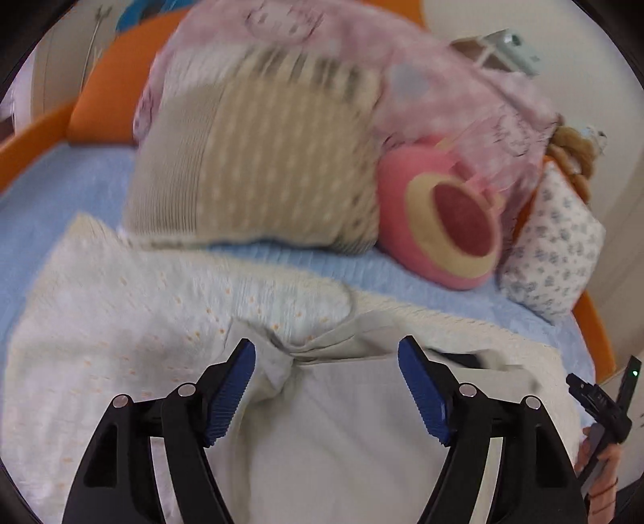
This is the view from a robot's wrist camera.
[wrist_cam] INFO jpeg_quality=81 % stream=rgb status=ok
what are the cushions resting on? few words a bed with a blue cover
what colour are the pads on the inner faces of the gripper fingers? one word Blue
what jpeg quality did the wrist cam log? The wrist cam logged a jpeg quality of 81%.
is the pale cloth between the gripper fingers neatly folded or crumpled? crumpled, loosely bunched
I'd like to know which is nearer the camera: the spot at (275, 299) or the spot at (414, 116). spot at (275, 299)
